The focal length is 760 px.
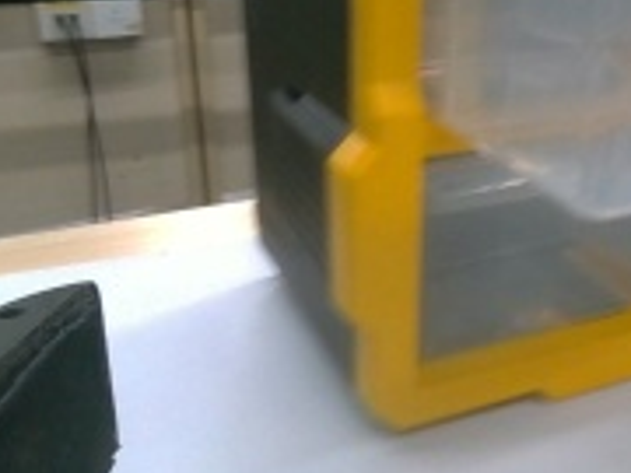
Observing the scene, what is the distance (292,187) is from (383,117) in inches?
3.56

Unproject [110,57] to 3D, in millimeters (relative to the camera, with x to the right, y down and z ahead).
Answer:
(-360, -317, 1409)

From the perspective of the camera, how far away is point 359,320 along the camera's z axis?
0.248 meters

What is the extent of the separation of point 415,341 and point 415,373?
14mm

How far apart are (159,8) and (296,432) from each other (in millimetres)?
1239

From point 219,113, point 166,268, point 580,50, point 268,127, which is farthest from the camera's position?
point 219,113

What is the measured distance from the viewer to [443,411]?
273mm

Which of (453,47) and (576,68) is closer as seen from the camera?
(576,68)

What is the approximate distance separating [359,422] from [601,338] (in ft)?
0.329

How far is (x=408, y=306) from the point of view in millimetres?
249

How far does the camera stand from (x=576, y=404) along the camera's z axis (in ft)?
0.946

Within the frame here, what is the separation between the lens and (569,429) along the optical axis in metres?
0.276

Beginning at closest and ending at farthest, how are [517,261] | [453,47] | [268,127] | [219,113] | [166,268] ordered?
1. [453,47]
2. [517,261]
3. [268,127]
4. [166,268]
5. [219,113]

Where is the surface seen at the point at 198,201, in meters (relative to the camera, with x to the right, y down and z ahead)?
(-0.231, -0.069, 1.568)

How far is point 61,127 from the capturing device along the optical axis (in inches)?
56.69

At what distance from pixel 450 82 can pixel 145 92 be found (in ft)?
4.268

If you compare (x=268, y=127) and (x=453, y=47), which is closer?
(x=453, y=47)

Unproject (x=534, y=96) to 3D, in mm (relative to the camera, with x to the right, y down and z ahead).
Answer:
(53, -34, 181)

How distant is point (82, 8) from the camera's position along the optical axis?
1.348 metres

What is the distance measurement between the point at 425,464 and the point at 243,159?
4.340 ft

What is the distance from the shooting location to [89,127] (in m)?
1.457

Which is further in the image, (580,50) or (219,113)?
(219,113)

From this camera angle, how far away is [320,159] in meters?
0.256
